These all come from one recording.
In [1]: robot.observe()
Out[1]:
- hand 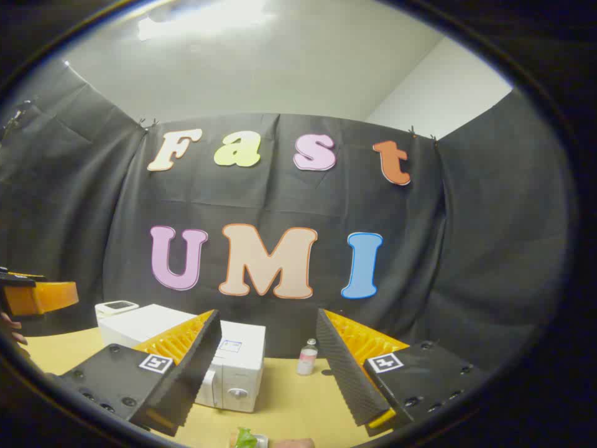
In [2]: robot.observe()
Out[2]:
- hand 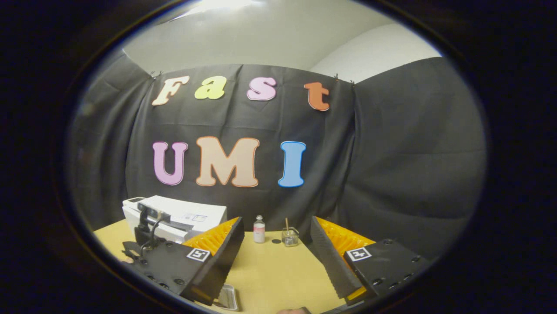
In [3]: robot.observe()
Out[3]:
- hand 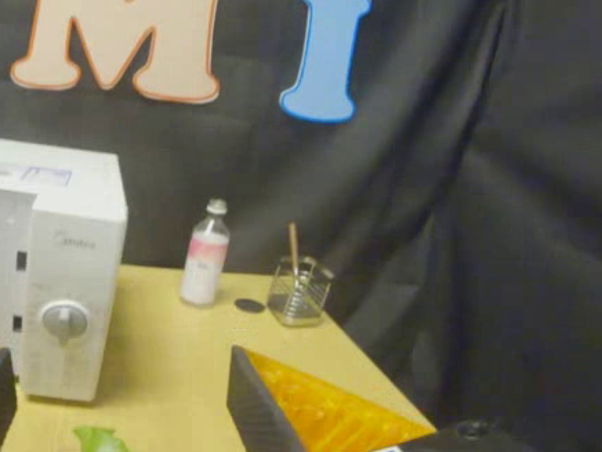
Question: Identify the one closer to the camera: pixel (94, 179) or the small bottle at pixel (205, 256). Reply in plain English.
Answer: Depth-wise, of pixel (94, 179) and the small bottle at pixel (205, 256), the nearer is pixel (94, 179).

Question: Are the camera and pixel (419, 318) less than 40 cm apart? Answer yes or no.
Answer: no

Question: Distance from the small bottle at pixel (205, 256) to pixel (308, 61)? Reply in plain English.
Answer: The actual distance between pixel (308, 61) and the small bottle at pixel (205, 256) is close to 45.5 cm.

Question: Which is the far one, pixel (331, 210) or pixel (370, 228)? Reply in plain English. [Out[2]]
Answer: From the camera's viewpoint, the farther of pixel (331, 210) and pixel (370, 228) is pixel (331, 210).

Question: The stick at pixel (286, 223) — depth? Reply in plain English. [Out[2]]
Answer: The stick at pixel (286, 223) sits 73.3 cm from the camera.

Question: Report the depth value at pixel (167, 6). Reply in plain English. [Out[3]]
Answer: Measured from the camera, pixel (167, 6) is 66.0 cm away.

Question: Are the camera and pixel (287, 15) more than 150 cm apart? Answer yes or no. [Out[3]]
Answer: no

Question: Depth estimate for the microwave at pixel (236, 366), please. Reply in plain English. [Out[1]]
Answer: The photo places the microwave at pixel (236, 366) at a depth of 29.3 cm.

